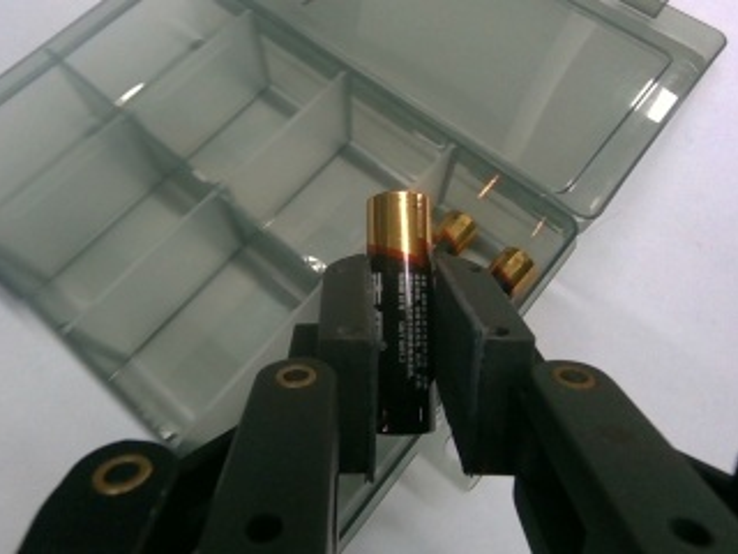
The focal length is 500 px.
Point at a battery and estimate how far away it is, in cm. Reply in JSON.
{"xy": [397, 248], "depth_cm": 10.2}
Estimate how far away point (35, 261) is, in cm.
18.5
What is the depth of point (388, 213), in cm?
10.5
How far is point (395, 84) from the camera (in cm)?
22.6
